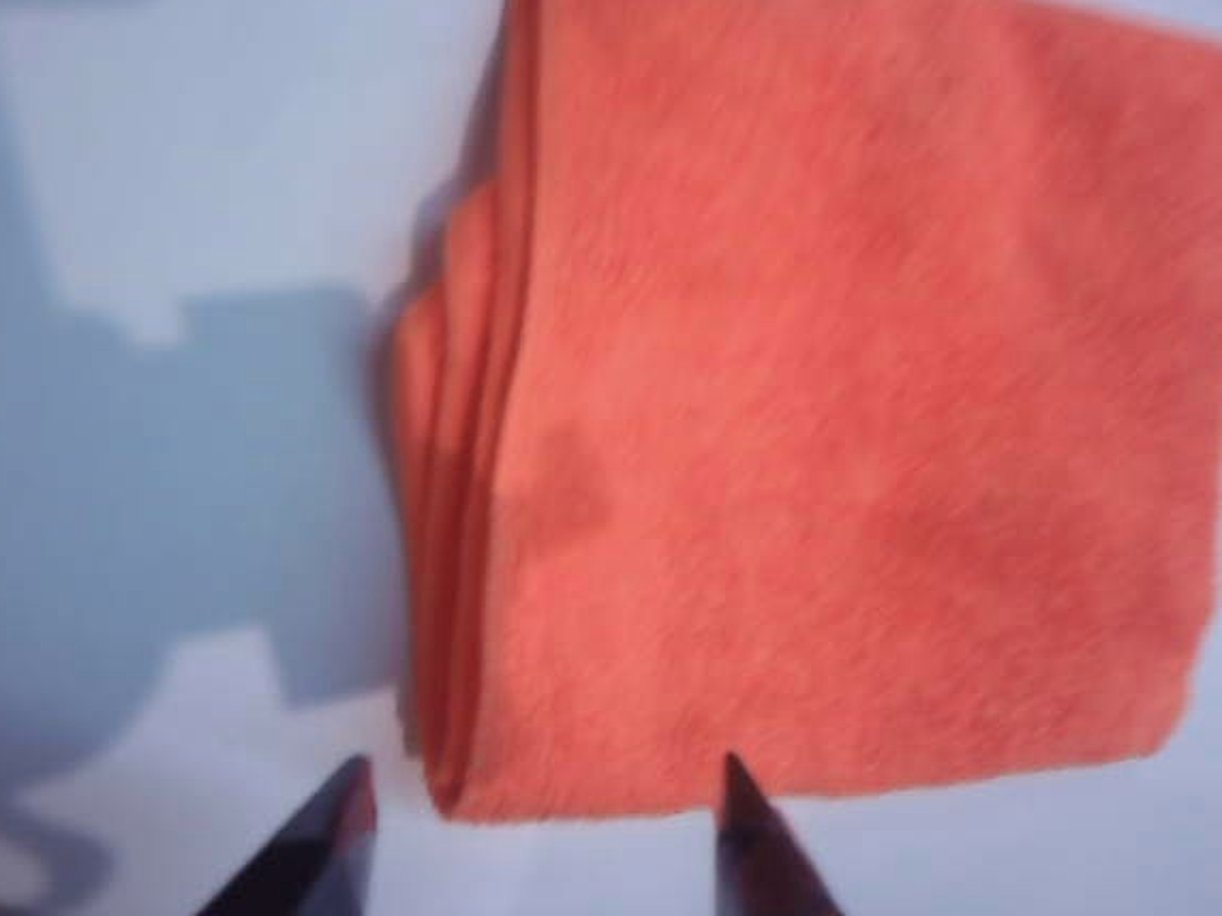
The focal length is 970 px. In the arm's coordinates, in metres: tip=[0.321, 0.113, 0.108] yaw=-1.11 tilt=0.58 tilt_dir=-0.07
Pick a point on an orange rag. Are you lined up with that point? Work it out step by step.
Orange rag: pixel (835, 405)
Going straight down, the gripper lands at: (457, 638)
Gap right in the image: about 0.068 m
Gap up in the image: about 0.038 m
Image right, in the arm's axes = (cos(yaw), sin(yaw)) = (cos(-1.11), sin(-1.11)) = (0.445, -0.896)
Image up, in the arm's axes = (-sin(yaw), cos(yaw)) = (0.896, 0.445)
Move = gap right * image right + gap up * image up = 0.068 * (0.445, -0.896) + 0.038 * (0.896, 0.445) = (0.064, -0.044) m
Goal = tip + move = (0.321, 0.113) + (0.064, -0.044) = (0.385, 0.069) m
Distance to move = sqrt(0.064^2 + (-0.044)^2) = 0.078 m
Lined up (within 0.02 m)? 0.078 >= 0.02, so no
